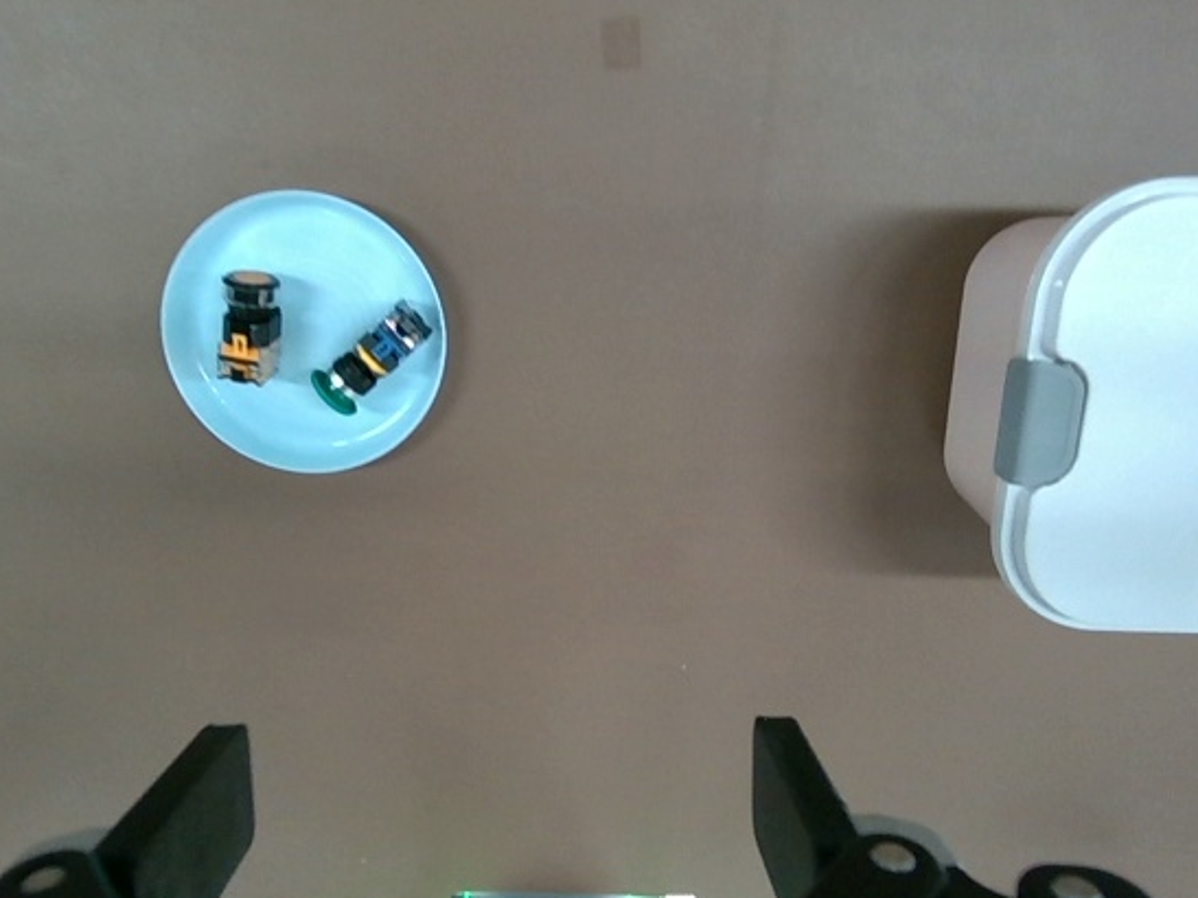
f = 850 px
Prompt: For a two-finger grasp, how wide is the blue plate? Use a full sentence.
Response: The real-world width of the blue plate is close to 186 millimetres.

